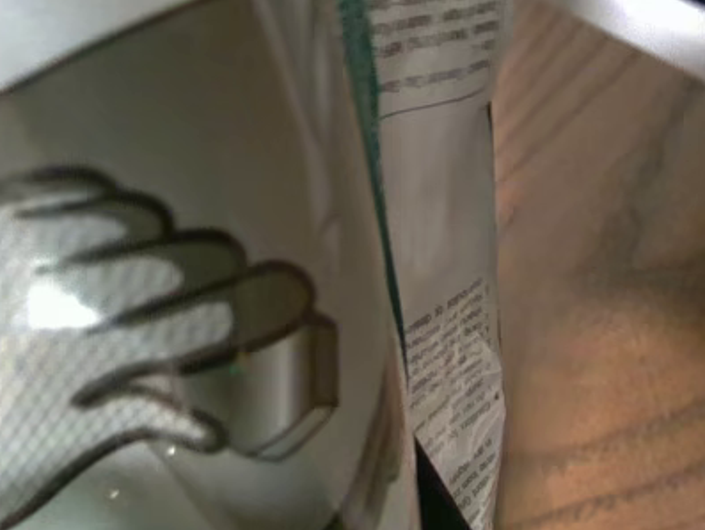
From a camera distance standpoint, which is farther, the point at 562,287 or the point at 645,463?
the point at 562,287

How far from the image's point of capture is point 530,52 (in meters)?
0.184

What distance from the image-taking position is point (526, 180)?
0.610ft

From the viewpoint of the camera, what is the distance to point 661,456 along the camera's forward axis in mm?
151

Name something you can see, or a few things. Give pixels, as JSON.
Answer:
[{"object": "pouch", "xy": [130, 281]}]

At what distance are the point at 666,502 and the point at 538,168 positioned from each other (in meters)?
0.100

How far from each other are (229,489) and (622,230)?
0.136 meters

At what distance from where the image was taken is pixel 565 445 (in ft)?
0.573

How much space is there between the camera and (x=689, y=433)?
0.477ft

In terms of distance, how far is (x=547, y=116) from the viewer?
17.9 cm

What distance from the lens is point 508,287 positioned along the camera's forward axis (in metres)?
0.192

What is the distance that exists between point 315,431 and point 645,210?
4.93 inches

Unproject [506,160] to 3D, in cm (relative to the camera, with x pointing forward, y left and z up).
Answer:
(19.2, -5.2, 3.5)

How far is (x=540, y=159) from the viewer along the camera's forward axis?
0.181 metres

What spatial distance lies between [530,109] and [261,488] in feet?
0.516

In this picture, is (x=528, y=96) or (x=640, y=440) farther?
(x=528, y=96)

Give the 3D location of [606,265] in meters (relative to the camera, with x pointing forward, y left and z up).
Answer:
(0.163, -0.072, 0.000)
